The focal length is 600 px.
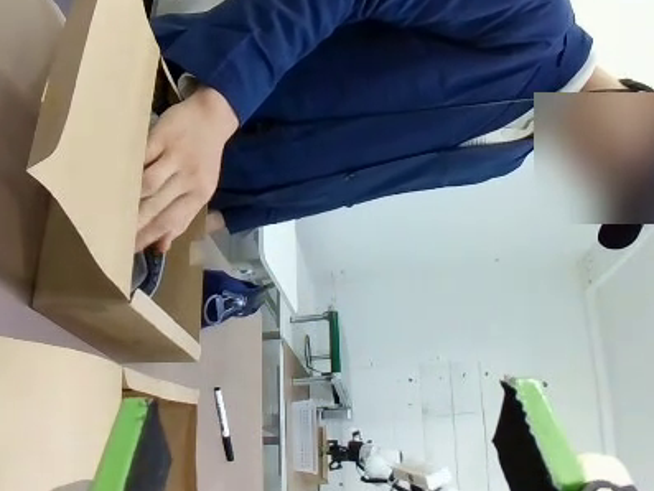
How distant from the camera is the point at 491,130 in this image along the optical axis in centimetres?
78.9

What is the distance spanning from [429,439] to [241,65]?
3.614m

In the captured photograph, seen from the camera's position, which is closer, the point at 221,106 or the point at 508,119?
the point at 221,106

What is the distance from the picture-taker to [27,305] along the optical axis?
415 millimetres

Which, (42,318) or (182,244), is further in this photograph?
(182,244)

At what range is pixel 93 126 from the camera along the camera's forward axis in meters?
0.328

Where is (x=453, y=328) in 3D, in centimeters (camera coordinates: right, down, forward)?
(86.6, 56.4, 398.6)

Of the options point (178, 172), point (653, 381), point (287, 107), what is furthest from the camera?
point (653, 381)

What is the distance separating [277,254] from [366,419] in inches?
96.66

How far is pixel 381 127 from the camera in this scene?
30.46 inches

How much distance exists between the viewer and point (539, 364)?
12.643 feet

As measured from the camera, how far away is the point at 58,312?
0.433m

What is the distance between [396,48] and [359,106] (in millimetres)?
88

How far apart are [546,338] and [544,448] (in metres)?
4.116

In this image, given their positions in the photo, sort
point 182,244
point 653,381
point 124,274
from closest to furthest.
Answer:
1. point 124,274
2. point 182,244
3. point 653,381

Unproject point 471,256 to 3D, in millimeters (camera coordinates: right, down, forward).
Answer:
(1014, 74, 4099)

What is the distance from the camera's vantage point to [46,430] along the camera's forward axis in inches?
11.64

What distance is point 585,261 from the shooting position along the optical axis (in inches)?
159.11

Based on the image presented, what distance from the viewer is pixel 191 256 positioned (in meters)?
0.633

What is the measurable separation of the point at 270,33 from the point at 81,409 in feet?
1.278

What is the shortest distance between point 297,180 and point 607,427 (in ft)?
12.101

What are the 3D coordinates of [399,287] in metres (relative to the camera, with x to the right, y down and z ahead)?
(0.502, 0.289, 4.105)

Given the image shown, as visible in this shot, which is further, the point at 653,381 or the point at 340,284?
the point at 340,284
